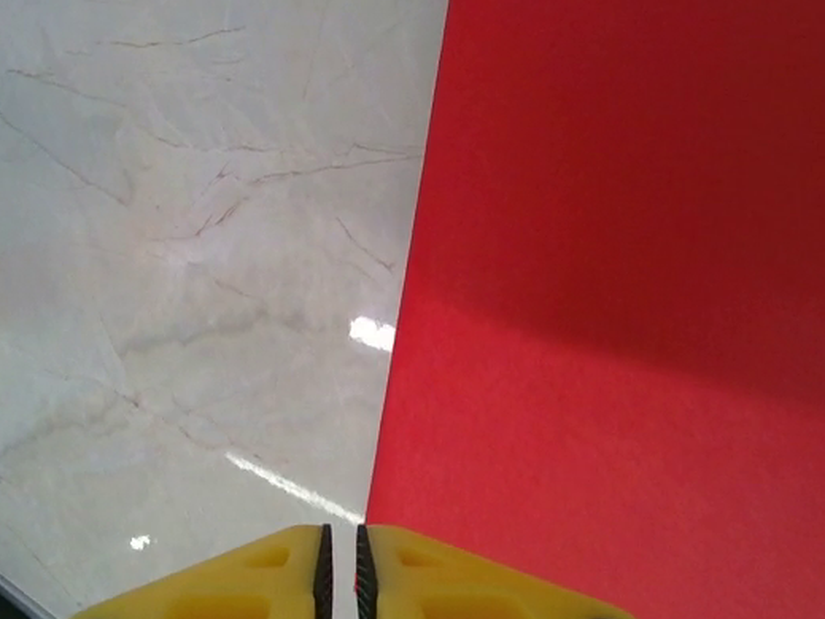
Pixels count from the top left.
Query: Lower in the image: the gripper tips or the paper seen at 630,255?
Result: The gripper tips
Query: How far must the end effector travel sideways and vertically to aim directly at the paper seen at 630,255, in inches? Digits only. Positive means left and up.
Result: -2.1, 1.3
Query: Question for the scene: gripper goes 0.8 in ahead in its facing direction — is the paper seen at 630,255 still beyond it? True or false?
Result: True
